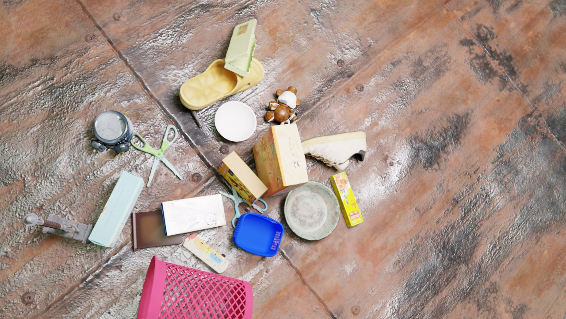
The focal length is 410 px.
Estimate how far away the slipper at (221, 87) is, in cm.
107.2
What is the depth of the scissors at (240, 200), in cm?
105.4
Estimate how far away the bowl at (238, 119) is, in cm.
108.1
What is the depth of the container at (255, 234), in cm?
101.9
